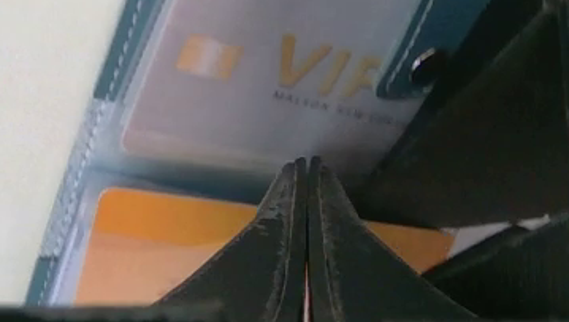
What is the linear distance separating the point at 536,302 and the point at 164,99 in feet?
0.26

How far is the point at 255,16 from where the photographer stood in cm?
12.9

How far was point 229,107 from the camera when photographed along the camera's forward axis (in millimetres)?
143

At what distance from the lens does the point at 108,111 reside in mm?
143

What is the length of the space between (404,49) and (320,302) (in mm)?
72

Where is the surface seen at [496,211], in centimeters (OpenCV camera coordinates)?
(5.0, 1.2, 15.9)

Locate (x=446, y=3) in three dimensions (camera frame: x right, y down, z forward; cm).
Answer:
(3.1, -3.0, 12.9)

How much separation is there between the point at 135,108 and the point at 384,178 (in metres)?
0.06

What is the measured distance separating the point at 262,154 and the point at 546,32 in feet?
0.22

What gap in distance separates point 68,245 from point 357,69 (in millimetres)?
75

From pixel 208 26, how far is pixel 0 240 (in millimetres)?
73

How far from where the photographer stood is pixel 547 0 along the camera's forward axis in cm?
11.3

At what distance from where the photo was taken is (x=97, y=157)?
14.9 cm

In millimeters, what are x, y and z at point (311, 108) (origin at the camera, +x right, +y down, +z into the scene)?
(6, -11, 146)

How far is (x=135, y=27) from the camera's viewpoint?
0.13m

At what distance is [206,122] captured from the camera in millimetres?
144

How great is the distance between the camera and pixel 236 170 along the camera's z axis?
15.5 cm

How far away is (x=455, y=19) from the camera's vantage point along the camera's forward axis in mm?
133
